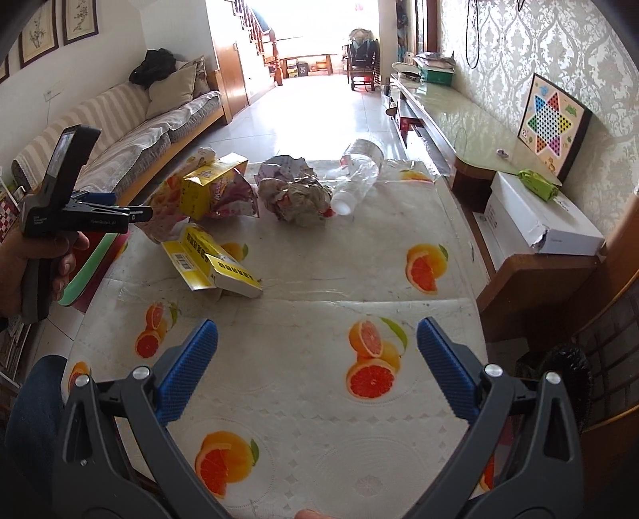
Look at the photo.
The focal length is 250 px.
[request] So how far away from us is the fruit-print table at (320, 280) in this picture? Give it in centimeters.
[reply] Estimated at 26.5 centimeters.
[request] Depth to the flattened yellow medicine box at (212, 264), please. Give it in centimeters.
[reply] Roughly 20.5 centimeters.
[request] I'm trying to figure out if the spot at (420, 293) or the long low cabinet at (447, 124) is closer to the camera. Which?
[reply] Looks like the spot at (420, 293).
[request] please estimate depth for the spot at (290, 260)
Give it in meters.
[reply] 0.288 meters, roughly.
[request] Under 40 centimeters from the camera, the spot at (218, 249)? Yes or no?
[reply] Yes.
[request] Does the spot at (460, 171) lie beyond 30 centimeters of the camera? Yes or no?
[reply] Yes.
